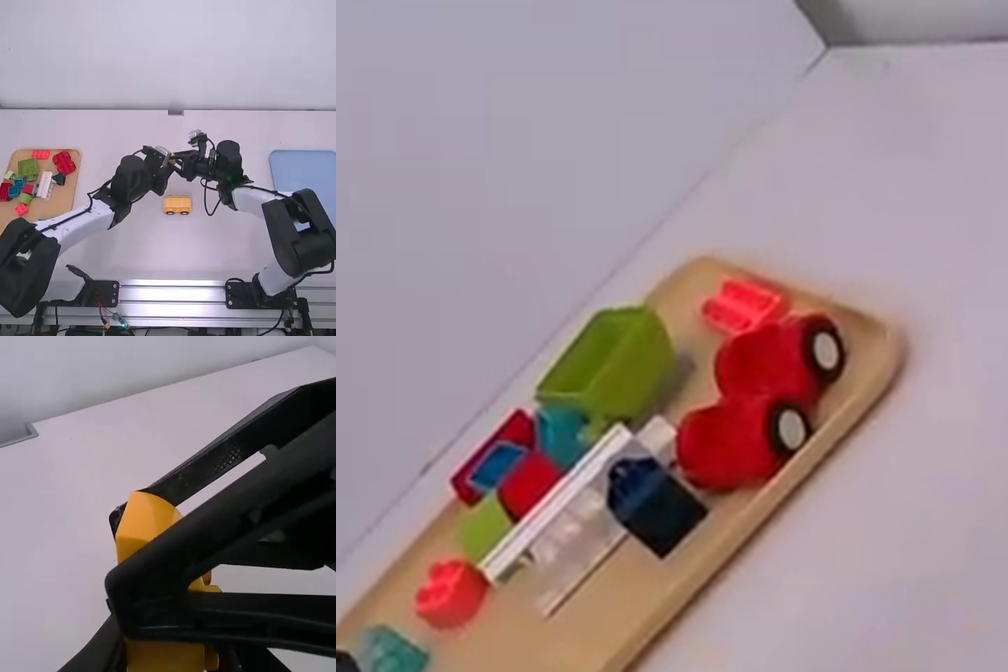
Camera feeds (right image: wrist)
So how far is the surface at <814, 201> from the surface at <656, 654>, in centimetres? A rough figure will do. Around 32 cm.
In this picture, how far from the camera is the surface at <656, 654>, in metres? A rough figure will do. Around 0.46 m.
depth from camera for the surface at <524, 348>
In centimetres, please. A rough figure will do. Around 77 cm.
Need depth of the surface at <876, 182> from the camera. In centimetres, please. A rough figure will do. Around 64 cm.
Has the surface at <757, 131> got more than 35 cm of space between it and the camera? Yes.
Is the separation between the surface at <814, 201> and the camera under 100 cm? Yes.
